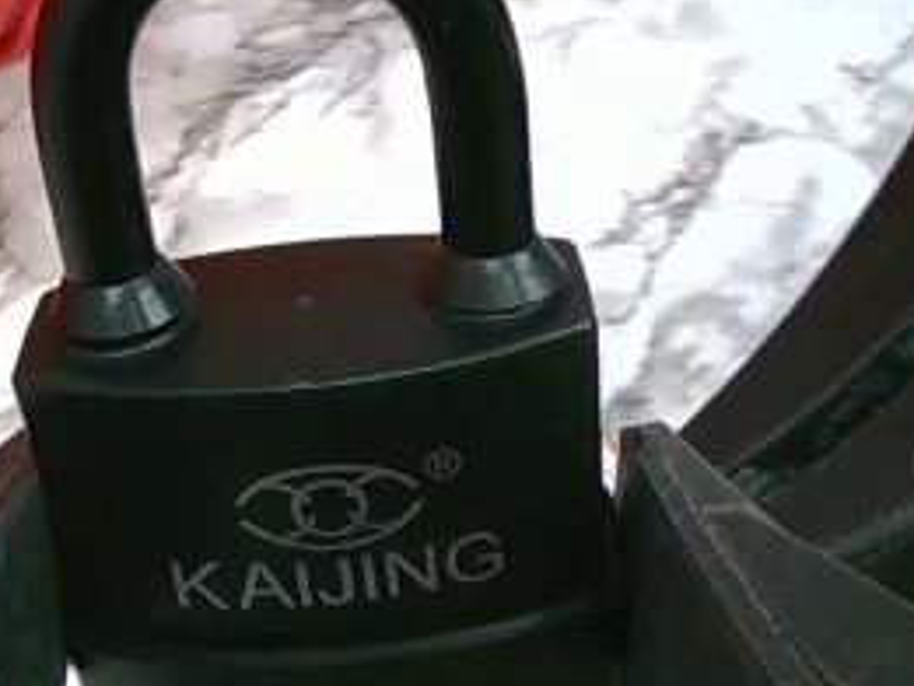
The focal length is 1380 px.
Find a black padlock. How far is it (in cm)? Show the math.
Pixel: (327, 502)
Edges: (28, 332), (586, 288)
Size in pixels = sqrt((586 - 28)^2 + (332 - 288)^2) = 560 px
Physical size ≈ 5.2 cm
Distance from the camera = focal length * physical size / size in pixels = 1380 * 5.2 / 560 = 12.8 cm
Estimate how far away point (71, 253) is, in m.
0.12
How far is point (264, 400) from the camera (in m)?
0.12
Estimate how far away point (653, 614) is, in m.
0.13
